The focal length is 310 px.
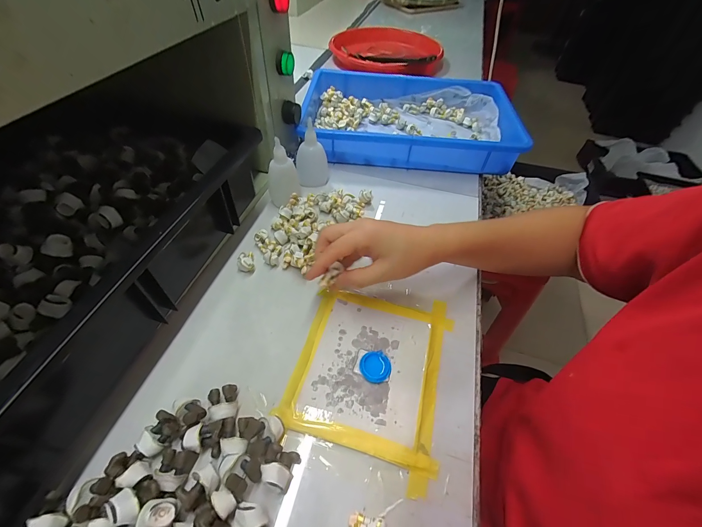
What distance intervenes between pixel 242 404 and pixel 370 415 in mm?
115

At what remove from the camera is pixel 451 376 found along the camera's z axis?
304 mm

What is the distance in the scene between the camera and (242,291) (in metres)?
0.351

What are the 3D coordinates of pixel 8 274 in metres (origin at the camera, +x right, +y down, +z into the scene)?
(-0.309, 0.010, 0.277)

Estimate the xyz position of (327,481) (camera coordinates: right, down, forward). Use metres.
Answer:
(-0.019, 0.174, 0.245)

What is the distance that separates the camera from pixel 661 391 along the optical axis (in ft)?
0.624

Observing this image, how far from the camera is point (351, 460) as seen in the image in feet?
0.831

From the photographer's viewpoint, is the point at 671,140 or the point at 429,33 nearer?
the point at 429,33

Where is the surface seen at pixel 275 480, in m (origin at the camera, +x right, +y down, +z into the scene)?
(-0.055, 0.159, 0.224)

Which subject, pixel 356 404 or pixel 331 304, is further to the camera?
pixel 331 304

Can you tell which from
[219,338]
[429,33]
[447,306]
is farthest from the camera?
[429,33]

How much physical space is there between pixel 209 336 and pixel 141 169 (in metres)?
0.218

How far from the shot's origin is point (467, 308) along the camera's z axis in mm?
351

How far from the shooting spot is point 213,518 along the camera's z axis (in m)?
0.210

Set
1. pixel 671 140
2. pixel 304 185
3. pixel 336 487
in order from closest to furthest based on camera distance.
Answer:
pixel 336 487 → pixel 304 185 → pixel 671 140

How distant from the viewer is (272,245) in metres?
0.377

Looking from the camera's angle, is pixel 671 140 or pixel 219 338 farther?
pixel 671 140

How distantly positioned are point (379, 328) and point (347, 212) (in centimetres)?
17.1

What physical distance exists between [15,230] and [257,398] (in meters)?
0.290

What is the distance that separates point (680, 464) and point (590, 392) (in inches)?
2.55

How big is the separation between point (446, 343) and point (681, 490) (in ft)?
0.589

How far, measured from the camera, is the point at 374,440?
0.853 ft

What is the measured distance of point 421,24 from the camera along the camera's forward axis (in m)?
1.184
